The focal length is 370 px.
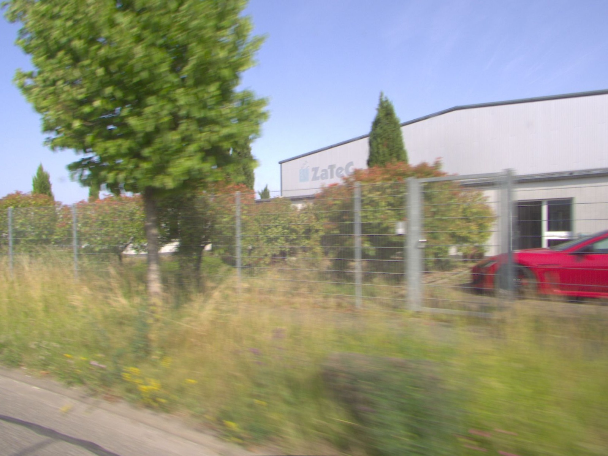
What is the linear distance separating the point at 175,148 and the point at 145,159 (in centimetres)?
85

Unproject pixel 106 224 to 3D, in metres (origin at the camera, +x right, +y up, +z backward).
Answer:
(-5.28, 0.10, -9.78)

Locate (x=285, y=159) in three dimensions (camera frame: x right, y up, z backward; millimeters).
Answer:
(-1761, 6357, -36106)

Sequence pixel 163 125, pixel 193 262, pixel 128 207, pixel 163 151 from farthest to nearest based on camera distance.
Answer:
pixel 128 207 > pixel 193 262 > pixel 163 151 > pixel 163 125

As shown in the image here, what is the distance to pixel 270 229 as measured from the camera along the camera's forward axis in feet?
52.8

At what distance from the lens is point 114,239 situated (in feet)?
31.2

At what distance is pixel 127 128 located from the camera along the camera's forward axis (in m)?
3.79

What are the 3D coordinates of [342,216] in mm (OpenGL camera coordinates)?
(796, 235, -7912)

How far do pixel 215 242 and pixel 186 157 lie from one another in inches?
193

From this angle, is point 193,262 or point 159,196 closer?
point 159,196

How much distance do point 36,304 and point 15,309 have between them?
10.5 inches

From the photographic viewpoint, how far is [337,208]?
7.71 meters

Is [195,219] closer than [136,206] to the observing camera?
Yes

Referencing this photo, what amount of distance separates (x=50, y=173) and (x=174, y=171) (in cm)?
2648

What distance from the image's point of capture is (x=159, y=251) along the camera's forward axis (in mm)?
4631

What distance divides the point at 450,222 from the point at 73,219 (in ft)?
30.4

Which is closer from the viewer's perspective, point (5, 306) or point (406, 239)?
point (5, 306)

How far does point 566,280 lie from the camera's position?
6829mm

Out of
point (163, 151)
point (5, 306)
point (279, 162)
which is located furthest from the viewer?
point (279, 162)

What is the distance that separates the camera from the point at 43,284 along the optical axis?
19.6ft

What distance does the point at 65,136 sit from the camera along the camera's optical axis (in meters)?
3.55

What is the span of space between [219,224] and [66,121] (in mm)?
4421

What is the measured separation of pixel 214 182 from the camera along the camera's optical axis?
4277mm
